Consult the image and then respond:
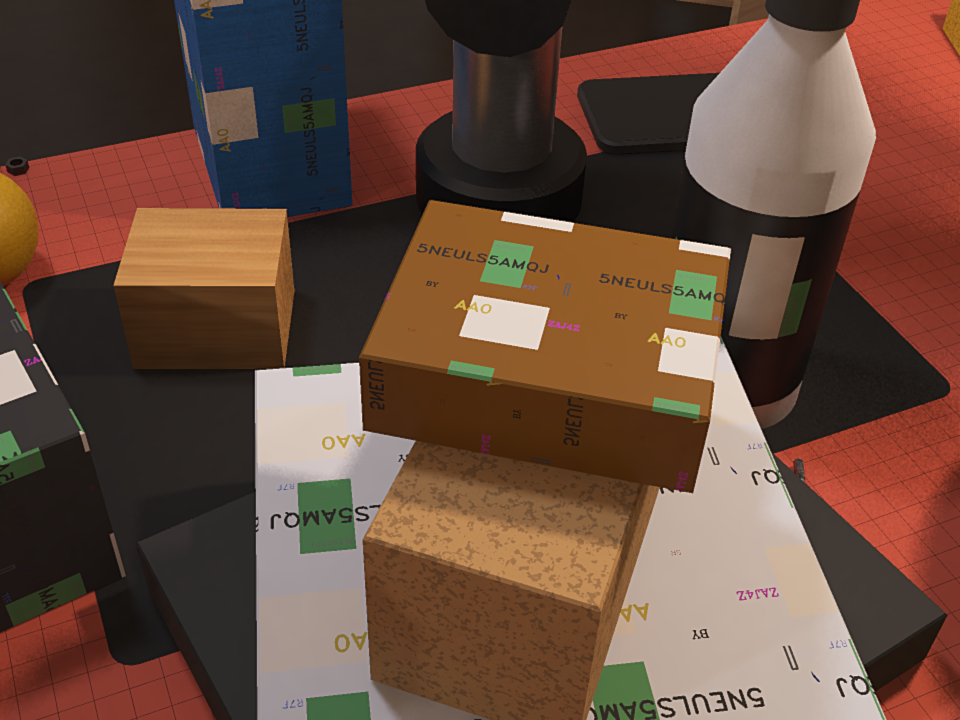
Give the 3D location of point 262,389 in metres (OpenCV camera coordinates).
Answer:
(-0.077, 0.010, 0.421)

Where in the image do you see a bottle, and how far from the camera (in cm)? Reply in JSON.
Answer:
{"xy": [778, 188], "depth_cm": 40.8}

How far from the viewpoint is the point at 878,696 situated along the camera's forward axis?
0.403 meters

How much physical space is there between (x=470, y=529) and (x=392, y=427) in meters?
0.037

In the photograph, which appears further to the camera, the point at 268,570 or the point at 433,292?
the point at 268,570

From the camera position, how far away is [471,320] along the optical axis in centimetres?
30.9

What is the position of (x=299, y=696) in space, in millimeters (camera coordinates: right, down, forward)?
(-51, 94, 333)

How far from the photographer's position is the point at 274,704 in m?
0.331

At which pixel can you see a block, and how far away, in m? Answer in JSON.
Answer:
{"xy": [206, 288], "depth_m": 0.479}

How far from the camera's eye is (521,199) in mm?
554

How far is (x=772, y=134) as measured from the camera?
402 millimetres

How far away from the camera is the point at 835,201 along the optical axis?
0.417 meters

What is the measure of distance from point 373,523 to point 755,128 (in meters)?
0.201

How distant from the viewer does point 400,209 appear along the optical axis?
0.598 metres

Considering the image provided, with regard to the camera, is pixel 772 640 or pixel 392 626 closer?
pixel 392 626

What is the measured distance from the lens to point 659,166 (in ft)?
2.078

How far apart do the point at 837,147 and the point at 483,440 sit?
7.07 inches

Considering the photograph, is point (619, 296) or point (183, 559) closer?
point (619, 296)

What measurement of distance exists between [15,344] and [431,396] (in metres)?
0.179
